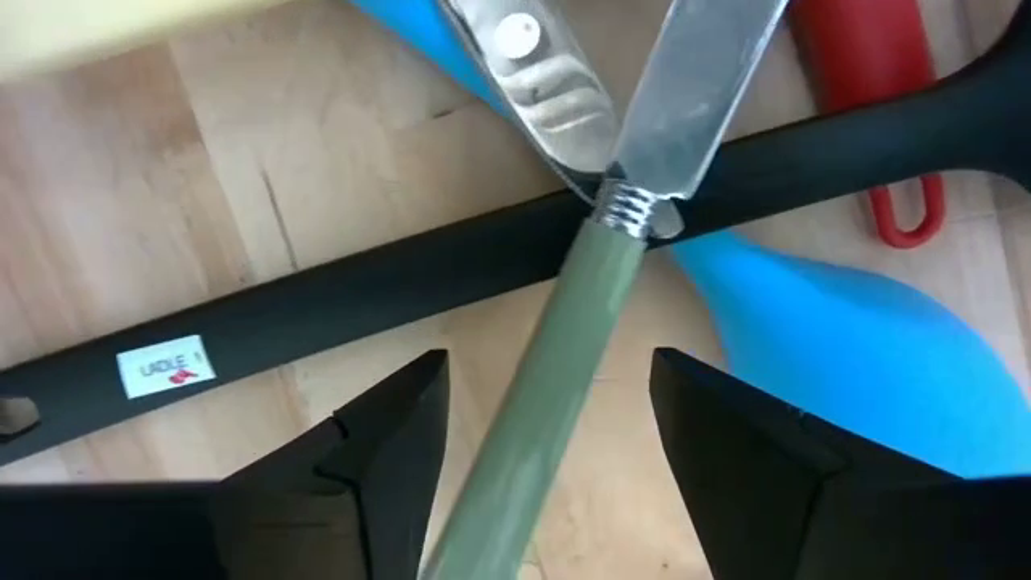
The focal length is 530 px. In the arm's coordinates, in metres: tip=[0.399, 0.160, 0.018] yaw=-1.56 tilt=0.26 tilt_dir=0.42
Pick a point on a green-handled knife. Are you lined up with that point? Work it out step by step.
Green-handled knife: pixel (548, 348)
Going straight down, the gripper lands at: (562, 376)
Offset right in the image ≈ -0.003 m
Offset up in the image ≈ 0.008 m
Image right, in the arm's axes = (cos(yaw), sin(yaw)) = (cos(-1.56), sin(-1.56)) = (0.011, -1.000)
Image up, in the arm's axes = (-sin(yaw), cos(yaw)) = (1.000, 0.011)
Move = offset right × image right + offset up × image up = -0.003 × (0.011, -1.000) + 0.008 × (1.000, 0.011) = (0.008, 0.003) m
New position = tip + move = (0.399, 0.160) + (0.008, 0.003) = (0.407, 0.163) m
Length of the move = √(0.008² + 0.003²) = 0.009 m
Lined up (within 0.02 m)? 0.009 < 0.02, so yes
